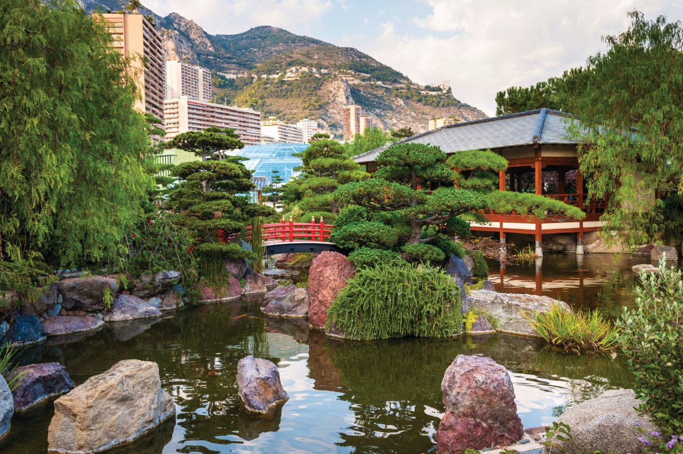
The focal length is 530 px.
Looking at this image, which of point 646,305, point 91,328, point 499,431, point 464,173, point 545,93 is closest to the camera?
point 646,305

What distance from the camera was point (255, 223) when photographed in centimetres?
1707

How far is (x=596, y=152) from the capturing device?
16.7 m

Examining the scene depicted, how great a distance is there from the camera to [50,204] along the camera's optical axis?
27.4 ft

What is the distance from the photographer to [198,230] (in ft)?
49.4

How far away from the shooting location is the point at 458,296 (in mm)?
10969

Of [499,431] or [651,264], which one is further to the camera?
[651,264]

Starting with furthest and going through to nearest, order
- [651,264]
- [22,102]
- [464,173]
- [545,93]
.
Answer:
1. [545,93]
2. [464,173]
3. [651,264]
4. [22,102]

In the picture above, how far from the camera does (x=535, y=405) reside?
7201 mm

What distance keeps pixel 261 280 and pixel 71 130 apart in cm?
897

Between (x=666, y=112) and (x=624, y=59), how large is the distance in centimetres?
188

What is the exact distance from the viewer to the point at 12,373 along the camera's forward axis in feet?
24.9

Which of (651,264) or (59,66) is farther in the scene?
(651,264)

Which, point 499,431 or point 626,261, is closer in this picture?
point 499,431

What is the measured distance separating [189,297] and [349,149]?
27.6 metres

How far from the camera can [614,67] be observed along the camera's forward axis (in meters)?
15.2

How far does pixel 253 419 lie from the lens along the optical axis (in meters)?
7.02

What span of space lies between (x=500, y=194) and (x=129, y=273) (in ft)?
37.6

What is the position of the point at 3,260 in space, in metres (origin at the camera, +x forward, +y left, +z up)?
(8.98, 5.67, -0.57)

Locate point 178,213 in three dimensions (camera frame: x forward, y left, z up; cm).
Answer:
(1594, 486, 39)

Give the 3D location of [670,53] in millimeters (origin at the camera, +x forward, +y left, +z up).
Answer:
(14841, -9179, 4857)

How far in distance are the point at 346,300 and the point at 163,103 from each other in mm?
72858

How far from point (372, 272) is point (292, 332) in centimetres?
232
